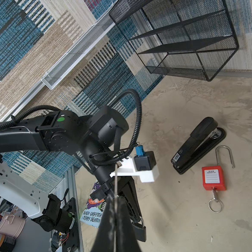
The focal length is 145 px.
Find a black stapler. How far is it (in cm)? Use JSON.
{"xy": [199, 144], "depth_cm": 37.2}
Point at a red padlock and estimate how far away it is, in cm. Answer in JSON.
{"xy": [214, 178], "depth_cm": 31.5}
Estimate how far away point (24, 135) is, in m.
0.28
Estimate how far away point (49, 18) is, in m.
0.59
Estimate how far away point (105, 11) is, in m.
0.64
